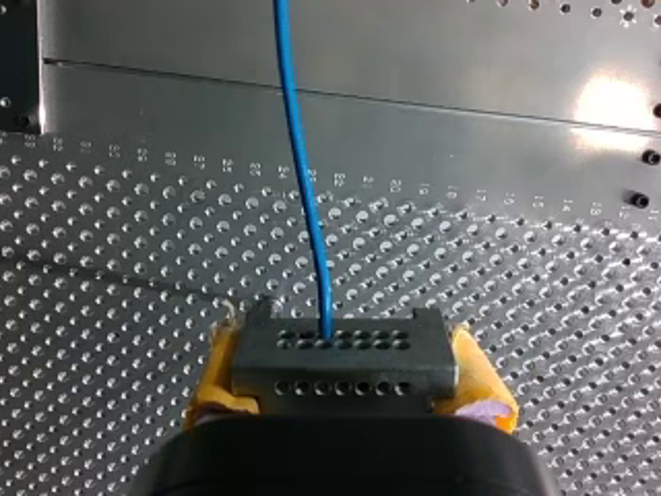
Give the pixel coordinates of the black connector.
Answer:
(343, 362)

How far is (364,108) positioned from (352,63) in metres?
0.030

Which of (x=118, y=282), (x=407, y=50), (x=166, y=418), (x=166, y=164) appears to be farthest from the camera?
(x=166, y=418)

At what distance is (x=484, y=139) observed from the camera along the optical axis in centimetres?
42.5

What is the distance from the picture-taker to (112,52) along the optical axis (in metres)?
0.422

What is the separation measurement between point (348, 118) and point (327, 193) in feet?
0.176

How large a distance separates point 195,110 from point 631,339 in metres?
0.359

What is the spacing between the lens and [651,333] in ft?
1.515

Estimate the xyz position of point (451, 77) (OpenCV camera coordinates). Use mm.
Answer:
(80, -113, 415)

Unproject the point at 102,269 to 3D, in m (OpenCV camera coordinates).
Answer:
(-0.172, 0.016, 0.469)

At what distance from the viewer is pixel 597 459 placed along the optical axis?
0.494 meters

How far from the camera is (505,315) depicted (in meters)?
0.462

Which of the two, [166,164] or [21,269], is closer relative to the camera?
[166,164]

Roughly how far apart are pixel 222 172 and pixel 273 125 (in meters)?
0.050

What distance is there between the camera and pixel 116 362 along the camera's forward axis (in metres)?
0.493

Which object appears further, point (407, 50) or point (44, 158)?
point (44, 158)

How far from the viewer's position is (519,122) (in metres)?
0.421

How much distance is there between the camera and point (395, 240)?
0.450 metres
